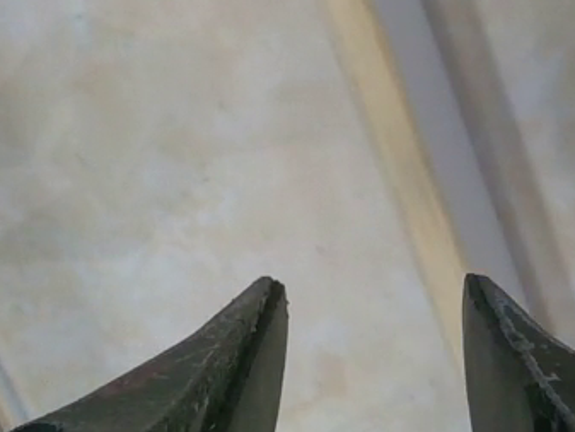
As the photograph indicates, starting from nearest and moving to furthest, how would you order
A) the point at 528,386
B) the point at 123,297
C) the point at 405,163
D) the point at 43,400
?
the point at 528,386
the point at 405,163
the point at 123,297
the point at 43,400

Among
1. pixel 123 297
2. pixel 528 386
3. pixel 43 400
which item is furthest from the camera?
pixel 43 400

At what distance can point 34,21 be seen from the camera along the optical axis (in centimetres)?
27.7

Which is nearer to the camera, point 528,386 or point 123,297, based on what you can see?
point 528,386

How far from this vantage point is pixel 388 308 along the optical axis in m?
0.22

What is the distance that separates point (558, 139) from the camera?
0.17m

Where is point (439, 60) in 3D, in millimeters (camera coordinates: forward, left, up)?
(178, -38, 38)

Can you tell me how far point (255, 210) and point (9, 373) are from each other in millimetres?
227

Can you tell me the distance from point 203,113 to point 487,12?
0.343 feet

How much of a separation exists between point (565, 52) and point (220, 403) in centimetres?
11.1

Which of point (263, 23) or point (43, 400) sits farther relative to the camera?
point (43, 400)

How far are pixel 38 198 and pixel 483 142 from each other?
0.21 meters

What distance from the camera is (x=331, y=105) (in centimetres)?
20.5

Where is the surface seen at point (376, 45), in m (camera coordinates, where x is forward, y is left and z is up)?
(0.188, -0.023, 0.044)

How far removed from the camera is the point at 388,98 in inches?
7.55

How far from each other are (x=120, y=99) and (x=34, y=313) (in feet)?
0.47

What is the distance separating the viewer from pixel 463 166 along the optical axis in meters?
0.18

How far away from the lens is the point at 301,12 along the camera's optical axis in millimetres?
200

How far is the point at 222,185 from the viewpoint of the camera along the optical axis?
24.7cm

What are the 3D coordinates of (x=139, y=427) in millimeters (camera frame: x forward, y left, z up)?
(79, 15, -21)

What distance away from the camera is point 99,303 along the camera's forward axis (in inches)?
12.74

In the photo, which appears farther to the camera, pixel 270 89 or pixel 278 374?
pixel 270 89

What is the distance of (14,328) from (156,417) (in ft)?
1.07
